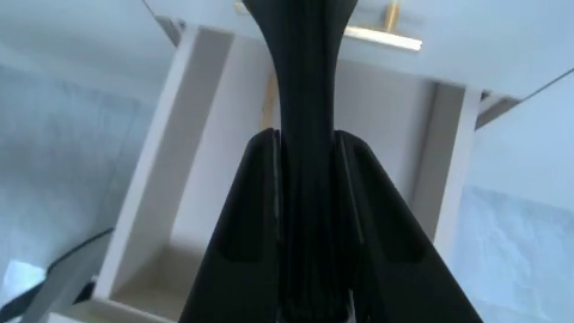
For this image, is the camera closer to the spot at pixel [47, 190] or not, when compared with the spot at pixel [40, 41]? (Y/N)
N
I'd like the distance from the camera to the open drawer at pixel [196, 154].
about 23 in
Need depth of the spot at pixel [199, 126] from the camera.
about 22 in
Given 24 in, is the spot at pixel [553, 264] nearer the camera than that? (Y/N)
N
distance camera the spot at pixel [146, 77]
about 27 in
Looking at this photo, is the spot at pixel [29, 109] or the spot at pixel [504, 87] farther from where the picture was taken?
the spot at pixel [29, 109]
